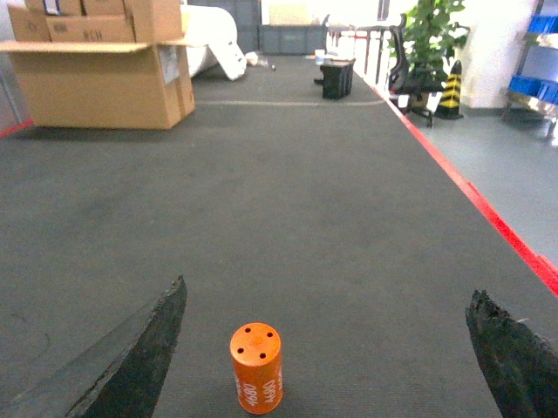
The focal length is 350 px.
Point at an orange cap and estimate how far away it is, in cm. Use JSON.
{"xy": [257, 367], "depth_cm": 29.3}
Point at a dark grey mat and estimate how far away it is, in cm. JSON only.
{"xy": [288, 200], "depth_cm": 71.2}
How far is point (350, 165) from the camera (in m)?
0.875
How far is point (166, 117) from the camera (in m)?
1.092
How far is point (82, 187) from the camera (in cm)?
76.6
